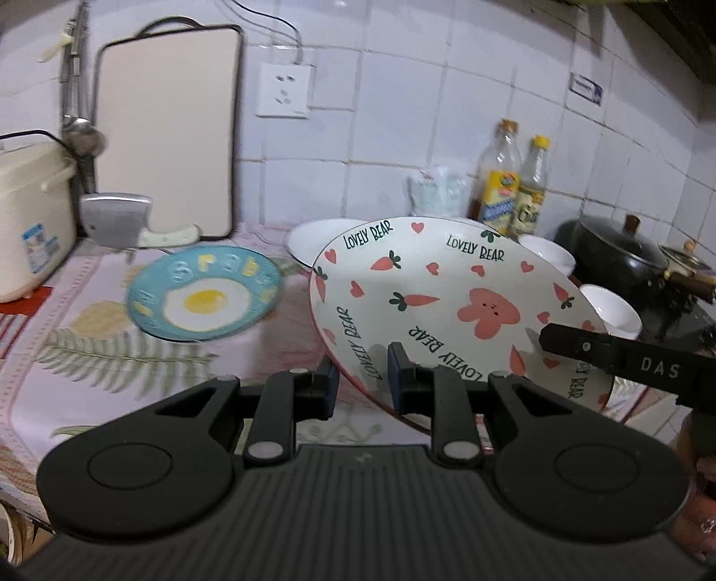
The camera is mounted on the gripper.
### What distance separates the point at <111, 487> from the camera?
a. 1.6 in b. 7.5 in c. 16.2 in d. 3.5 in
a

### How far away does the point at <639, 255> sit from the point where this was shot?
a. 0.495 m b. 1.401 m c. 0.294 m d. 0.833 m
a

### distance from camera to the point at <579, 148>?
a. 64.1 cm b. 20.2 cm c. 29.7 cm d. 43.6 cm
a

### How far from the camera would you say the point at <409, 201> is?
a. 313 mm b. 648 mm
b

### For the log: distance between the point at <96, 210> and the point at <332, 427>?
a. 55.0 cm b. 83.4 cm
a

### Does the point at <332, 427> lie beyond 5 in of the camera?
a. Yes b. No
a

